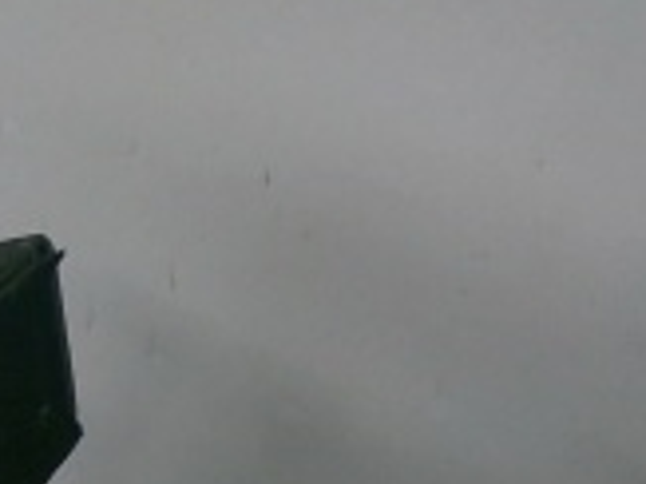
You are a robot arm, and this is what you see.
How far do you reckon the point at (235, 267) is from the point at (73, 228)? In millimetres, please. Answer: Close to 27 millimeters.
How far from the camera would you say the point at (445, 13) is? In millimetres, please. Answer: 159 millimeters from the camera.
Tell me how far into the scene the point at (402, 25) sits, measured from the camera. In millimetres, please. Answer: It's roughly 158 millimeters from the lens.
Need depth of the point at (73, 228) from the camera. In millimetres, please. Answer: Estimated at 138 millimeters.
